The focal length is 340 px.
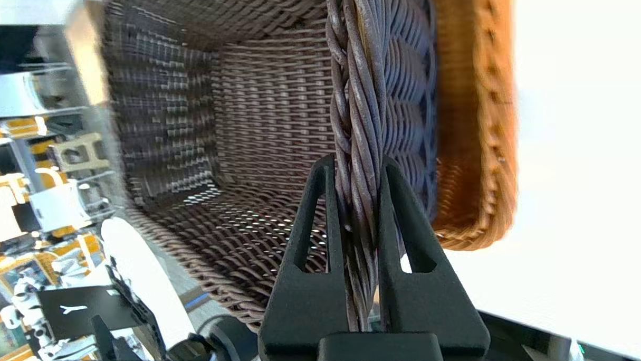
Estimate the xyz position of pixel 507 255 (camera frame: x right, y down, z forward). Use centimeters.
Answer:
(14.5, 5.8, 26.3)

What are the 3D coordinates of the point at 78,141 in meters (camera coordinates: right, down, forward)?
(-3.104, -0.496, 4.341)

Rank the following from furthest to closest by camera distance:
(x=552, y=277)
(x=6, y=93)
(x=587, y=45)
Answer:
(x=6, y=93) → (x=552, y=277) → (x=587, y=45)

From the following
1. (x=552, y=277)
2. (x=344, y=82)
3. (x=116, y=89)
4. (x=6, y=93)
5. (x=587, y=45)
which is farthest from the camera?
(x=6, y=93)

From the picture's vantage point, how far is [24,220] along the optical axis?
393.3cm

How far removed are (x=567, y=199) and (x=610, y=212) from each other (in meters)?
0.024

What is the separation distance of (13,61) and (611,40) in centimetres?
554.3

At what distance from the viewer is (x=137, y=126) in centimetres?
32.7

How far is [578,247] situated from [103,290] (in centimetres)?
144.5

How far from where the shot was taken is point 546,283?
0.247 m

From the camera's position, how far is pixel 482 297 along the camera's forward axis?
276 millimetres

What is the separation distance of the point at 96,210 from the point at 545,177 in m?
5.440

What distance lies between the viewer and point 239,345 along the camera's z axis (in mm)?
501

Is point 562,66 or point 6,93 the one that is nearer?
point 562,66

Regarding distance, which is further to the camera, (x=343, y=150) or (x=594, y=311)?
(x=594, y=311)

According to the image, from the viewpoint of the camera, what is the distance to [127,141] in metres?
0.320

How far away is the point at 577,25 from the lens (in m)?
0.211

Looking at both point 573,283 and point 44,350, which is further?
point 44,350

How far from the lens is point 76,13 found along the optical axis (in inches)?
53.34

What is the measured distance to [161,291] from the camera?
1001 mm

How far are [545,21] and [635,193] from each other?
12.3 centimetres

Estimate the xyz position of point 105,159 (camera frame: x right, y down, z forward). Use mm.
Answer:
(-2875, -277, 4527)

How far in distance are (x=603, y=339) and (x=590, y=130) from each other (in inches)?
5.47
